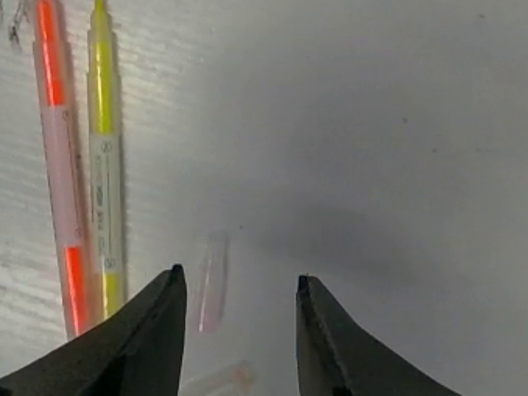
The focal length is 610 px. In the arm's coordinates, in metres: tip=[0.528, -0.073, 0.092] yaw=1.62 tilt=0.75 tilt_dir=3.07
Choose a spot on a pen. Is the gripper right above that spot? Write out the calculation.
Pen: at (47, 50)
Where the gripper would land: (230, 234)
Error right in the image ~ -0.061 m
Error up in the image ~ 0.064 m
Image right, in the arm's axes = (cos(yaw), sin(yaw)) = (cos(1.62), sin(1.62)) = (-0.049, 0.999)
Image up, in the arm's axes = (-sin(yaw), cos(yaw)) = (-0.999, -0.049)
Move = error right * image right + error up * image up = -0.061 * (-0.049, 0.999) + 0.064 * (-0.999, -0.049) = (-0.061, -0.064) m
Goal = tip + move = (0.528, -0.073) + (-0.061, -0.064) = (0.467, -0.137) m
Distance to move = sqrt((-0.061)**2 + (-0.064)**2) = 0.088 m
Lined up (within 0.02 m)? 0.088 >= 0.02, so no
